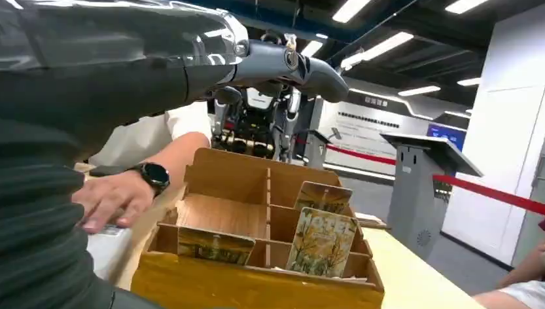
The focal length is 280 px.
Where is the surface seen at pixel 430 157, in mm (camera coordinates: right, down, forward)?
(817, 15, 1432)

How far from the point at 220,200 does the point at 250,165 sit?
0.06 m

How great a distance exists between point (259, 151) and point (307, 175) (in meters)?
1.90

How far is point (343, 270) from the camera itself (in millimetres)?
257

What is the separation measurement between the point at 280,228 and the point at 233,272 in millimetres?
92

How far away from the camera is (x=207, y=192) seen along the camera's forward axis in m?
0.36

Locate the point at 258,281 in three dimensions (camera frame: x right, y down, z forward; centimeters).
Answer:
(-1.1, 10.0, 22.0)

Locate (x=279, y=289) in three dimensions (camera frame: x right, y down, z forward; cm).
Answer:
(0.5, 10.8, 22.3)

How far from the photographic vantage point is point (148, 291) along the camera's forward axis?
213mm

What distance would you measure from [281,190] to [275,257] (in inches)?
4.78

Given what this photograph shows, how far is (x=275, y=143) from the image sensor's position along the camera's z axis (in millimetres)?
2282

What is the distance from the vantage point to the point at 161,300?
214 millimetres

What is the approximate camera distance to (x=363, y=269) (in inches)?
10.29

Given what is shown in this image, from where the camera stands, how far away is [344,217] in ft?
0.83

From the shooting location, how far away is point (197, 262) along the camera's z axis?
214 mm

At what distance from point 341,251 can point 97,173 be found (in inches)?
22.37

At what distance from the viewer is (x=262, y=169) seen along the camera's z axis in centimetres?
35.8
